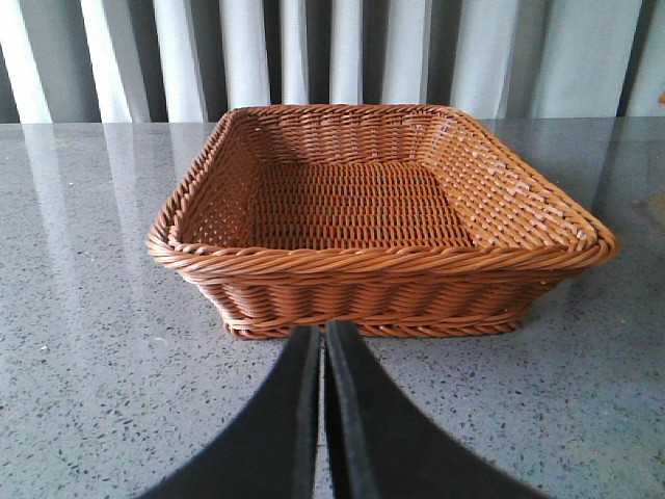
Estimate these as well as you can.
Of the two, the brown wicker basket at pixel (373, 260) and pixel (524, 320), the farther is pixel (524, 320).
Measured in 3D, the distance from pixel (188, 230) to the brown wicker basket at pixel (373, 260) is 11.4 centimeters.
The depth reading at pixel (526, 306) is 29.0 centimeters.
